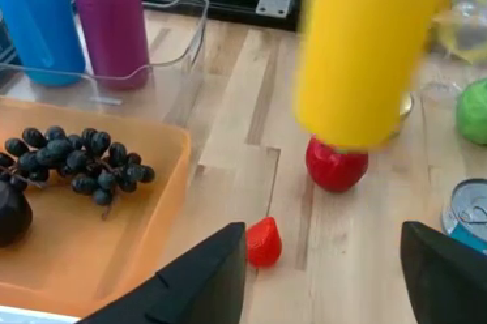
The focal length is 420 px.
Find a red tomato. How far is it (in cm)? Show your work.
Location: (338, 167)
Edge pixels: (306, 159), (361, 176)
Apparent size = √((361 − 306)² + (176 − 159)²) = 58 px
Real size ≈ 5.9 cm
Depth = focal length × real size ÷ apparent size = 420 × 5.9 ÷ 58 = 42.7 cm
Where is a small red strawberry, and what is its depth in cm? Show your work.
Location: (263, 233)
Edge pixels: (264, 218), (264, 267)
Apparent size = 267 − 218 = 49 px
Real size ≈ 4.2 cm
Depth = focal length × real size ÷ apparent size = 420 × 4.2 ÷ 49 = 36.0 cm
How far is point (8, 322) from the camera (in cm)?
21.5
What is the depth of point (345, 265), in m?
0.399
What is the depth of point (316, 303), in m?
0.369
